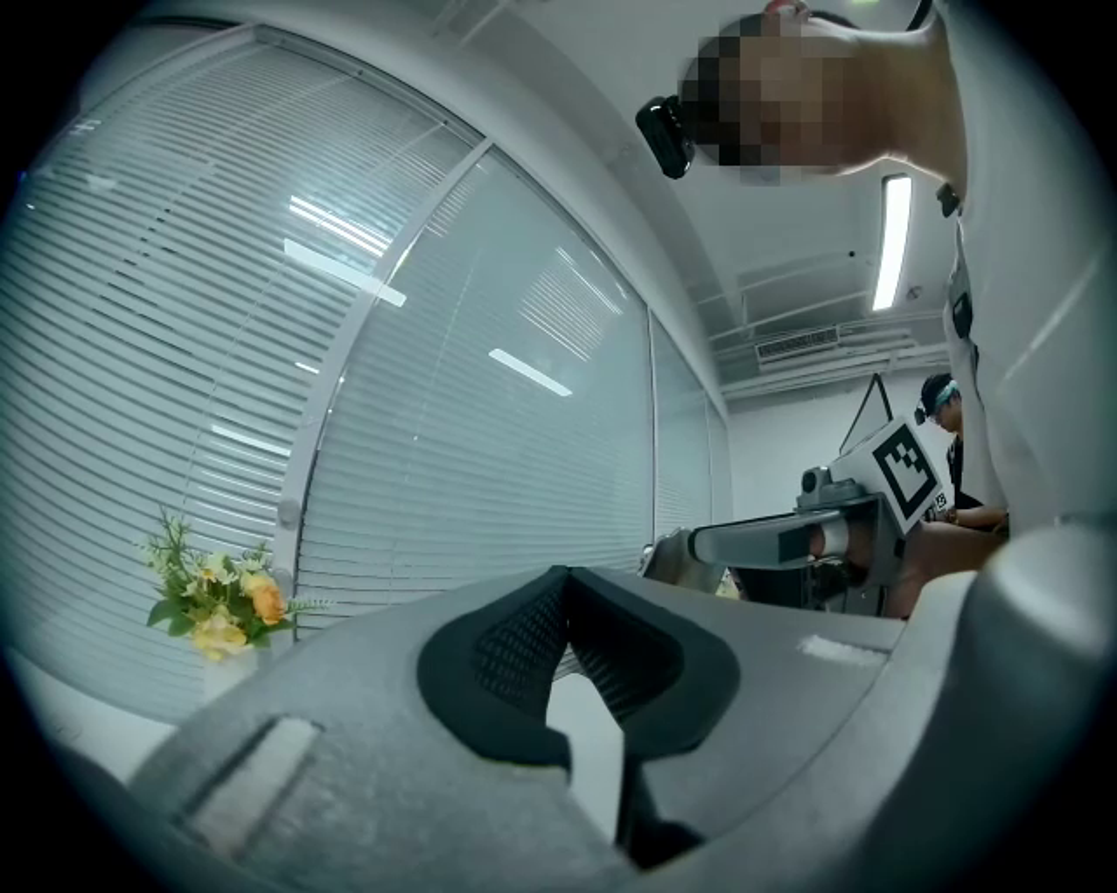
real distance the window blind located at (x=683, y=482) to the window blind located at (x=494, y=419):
113.6 cm
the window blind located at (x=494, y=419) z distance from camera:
56.2 cm
